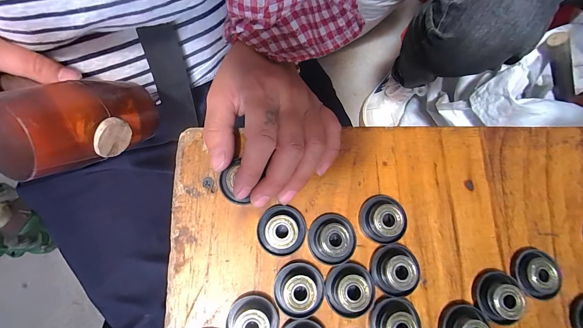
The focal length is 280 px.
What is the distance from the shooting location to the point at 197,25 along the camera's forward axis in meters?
0.253

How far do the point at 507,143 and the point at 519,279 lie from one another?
0.328ft

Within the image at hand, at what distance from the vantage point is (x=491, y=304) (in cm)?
18.3

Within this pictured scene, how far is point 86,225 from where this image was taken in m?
0.341

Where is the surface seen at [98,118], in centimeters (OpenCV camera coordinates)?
(-13.1, -3.1, 18.8)

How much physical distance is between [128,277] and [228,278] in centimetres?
24.8

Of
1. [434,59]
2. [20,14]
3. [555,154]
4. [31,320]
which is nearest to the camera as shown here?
[20,14]

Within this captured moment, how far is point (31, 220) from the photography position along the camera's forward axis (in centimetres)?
60.6

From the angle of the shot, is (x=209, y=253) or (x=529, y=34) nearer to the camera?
(x=209, y=253)

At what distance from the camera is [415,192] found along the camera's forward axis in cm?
20.4

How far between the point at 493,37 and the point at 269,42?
280mm

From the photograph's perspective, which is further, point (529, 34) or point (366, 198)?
point (529, 34)

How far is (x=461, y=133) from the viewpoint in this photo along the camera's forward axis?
8.58 inches

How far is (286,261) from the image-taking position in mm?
188

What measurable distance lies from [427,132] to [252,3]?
161mm

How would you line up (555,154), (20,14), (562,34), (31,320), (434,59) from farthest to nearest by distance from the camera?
(31,320)
(562,34)
(434,59)
(555,154)
(20,14)

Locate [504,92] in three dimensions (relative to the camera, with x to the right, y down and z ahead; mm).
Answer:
(353, -118, 457)

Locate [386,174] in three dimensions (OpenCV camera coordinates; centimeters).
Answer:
(7.1, 0.8, 20.7)

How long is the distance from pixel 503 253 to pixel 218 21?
30.6cm

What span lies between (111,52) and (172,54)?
48mm

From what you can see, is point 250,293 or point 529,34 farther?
point 529,34

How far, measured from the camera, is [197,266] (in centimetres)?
18.4

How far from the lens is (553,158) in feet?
0.713
